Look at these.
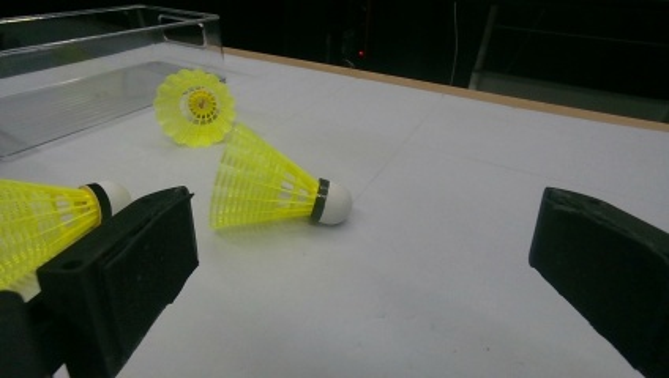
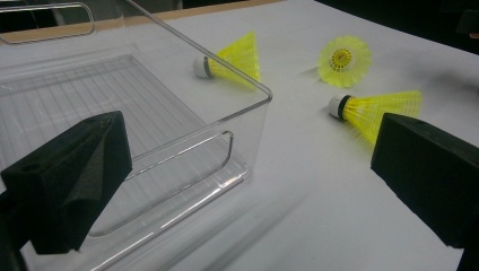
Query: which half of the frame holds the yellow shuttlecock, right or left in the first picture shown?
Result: left
